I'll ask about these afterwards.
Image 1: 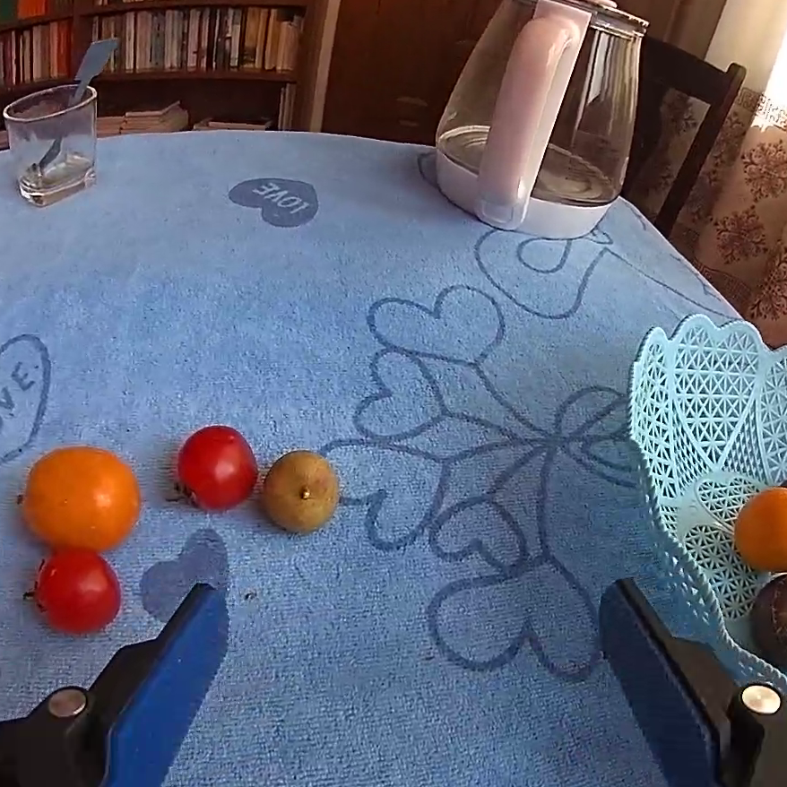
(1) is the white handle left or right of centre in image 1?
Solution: right
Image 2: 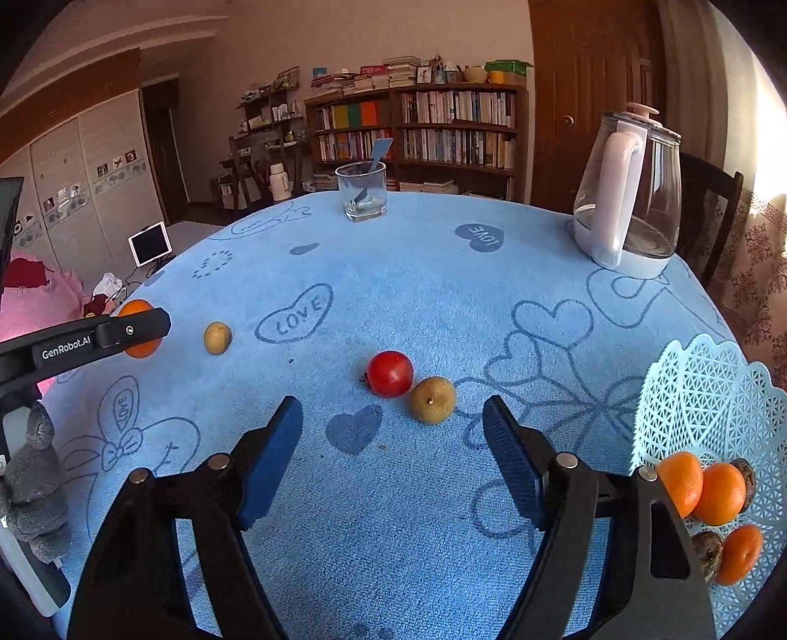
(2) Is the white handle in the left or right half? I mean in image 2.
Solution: right
